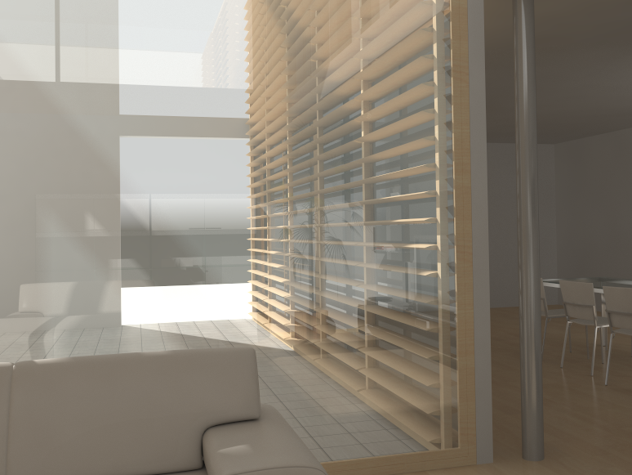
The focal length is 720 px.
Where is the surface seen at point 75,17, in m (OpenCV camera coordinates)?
(-1.15, -1.05, 3.49)

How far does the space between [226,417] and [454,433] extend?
5.48 ft

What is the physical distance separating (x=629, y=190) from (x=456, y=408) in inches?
291

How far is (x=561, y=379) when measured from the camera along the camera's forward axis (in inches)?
241

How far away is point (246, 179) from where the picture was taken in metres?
3.69

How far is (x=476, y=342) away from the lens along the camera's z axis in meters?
3.99

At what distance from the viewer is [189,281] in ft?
11.9

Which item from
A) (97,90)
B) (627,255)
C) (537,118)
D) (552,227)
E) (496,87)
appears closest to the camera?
(97,90)

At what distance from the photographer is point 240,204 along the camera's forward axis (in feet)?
12.1

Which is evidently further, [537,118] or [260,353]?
[537,118]

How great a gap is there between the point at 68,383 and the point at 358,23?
231cm

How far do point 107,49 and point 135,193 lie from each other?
705mm

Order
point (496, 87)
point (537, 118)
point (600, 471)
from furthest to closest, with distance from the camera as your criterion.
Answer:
1. point (537, 118)
2. point (496, 87)
3. point (600, 471)

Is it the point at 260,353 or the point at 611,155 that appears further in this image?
the point at 611,155

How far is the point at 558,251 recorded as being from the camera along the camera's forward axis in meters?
12.0

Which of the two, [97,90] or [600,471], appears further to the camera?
[600,471]

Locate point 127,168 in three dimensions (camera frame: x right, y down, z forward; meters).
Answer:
(-0.91, -0.33, 3.55)

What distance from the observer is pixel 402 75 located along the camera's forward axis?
3886 mm

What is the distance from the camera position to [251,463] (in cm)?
232

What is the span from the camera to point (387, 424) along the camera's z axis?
388 cm

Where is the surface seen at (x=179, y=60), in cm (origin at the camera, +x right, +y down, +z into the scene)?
(-68, -88, 360)

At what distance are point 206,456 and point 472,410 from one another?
6.23ft

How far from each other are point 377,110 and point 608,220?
791 cm
